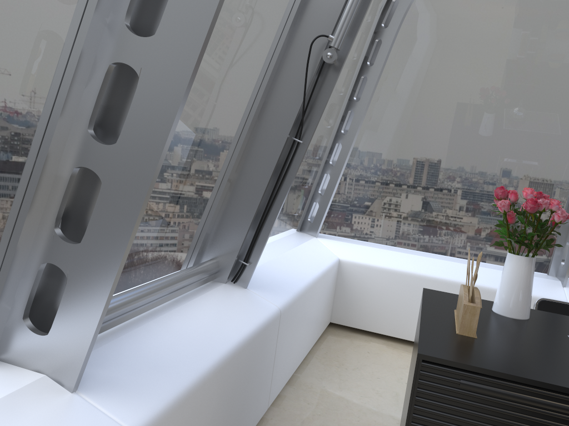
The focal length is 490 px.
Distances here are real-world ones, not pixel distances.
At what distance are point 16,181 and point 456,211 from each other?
3.77 m

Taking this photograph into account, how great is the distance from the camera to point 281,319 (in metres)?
2.69

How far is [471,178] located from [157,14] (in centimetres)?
347

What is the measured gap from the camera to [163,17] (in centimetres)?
123

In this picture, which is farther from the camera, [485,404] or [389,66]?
[389,66]

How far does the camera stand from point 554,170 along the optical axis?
3957 millimetres

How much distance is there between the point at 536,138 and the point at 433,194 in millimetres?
923

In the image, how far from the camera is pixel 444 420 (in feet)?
5.40

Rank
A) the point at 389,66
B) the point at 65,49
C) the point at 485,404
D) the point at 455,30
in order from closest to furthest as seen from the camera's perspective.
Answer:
the point at 65,49
the point at 485,404
the point at 455,30
the point at 389,66

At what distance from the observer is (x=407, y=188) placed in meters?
4.41

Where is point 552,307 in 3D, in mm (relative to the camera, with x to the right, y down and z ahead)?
(1475, 522, 2717)

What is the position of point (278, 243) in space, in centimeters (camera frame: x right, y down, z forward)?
(-5, 25, 403)

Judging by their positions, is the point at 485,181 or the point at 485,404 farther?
the point at 485,181

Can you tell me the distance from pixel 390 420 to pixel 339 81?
2395 millimetres

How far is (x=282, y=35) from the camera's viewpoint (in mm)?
2391

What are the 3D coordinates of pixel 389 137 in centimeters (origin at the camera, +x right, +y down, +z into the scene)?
(92, -66, 431)

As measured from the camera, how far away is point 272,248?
3.81 meters

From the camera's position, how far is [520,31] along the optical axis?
12.2 ft

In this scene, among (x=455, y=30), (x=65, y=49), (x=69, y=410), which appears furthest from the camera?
(x=455, y=30)

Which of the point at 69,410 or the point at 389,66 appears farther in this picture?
the point at 389,66

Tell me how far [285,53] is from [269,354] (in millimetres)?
1543

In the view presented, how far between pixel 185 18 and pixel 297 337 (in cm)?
233

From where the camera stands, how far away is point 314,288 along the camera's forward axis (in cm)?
342
